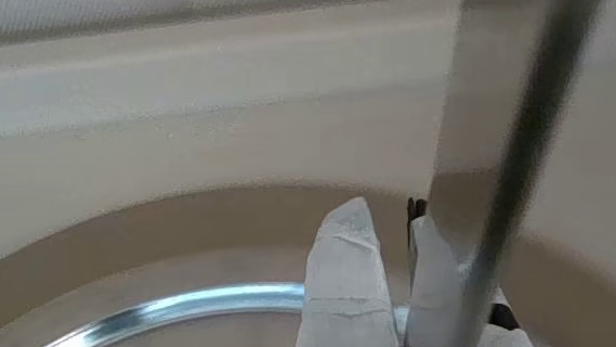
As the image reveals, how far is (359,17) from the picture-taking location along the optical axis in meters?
0.264

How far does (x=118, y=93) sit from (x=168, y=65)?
21 millimetres

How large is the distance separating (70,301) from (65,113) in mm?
82

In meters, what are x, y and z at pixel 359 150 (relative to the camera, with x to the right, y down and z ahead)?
(0.019, -0.008, 0.251)

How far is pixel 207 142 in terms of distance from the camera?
25.7 cm

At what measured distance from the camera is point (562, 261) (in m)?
0.221

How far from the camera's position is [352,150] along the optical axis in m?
0.252

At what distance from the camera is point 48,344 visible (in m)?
0.202

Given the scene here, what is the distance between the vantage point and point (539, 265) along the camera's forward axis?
220 mm

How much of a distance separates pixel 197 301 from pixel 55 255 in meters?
0.050

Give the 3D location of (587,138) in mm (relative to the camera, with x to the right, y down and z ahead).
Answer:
(103, -13, 255)

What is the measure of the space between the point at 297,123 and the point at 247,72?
26 mm

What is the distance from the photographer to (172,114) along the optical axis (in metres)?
0.267

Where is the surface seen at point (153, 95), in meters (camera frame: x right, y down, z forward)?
(-0.056, -0.028, 0.264)

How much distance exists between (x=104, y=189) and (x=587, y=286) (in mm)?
165

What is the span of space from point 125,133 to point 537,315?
0.158m

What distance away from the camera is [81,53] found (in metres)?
0.256

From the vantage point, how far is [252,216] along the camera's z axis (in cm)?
22.9
